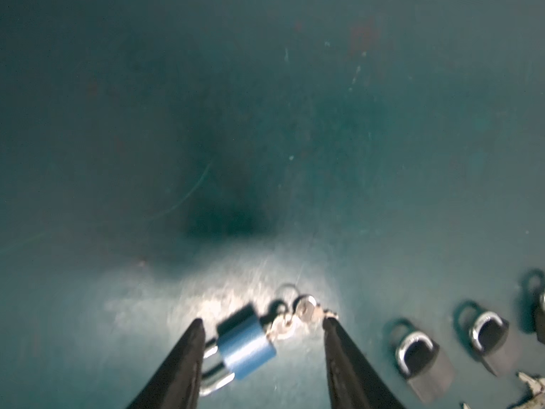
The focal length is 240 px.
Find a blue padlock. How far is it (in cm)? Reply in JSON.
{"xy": [244, 347], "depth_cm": 12.4}
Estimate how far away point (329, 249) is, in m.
0.140
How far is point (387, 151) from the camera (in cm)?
13.8
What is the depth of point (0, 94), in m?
0.095
